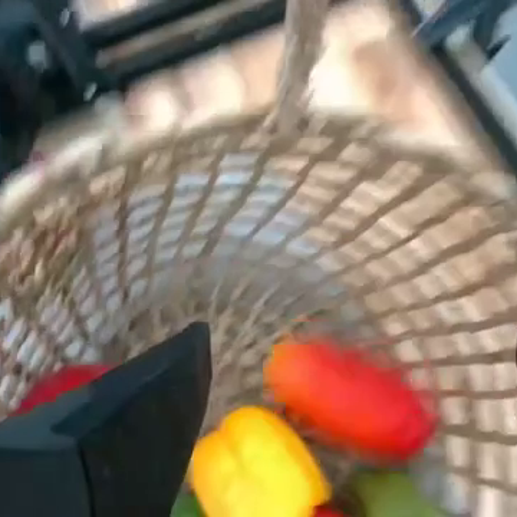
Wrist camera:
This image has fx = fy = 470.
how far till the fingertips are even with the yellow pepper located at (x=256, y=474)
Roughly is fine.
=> 4 inches
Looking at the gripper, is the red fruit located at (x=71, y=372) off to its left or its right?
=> left
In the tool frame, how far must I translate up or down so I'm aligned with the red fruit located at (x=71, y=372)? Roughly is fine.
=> down: 4 inches
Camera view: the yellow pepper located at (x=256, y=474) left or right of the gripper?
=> left
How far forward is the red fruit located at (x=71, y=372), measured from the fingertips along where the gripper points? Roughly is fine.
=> 6 inches
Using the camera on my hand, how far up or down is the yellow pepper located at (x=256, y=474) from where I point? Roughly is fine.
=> down: 6 inches
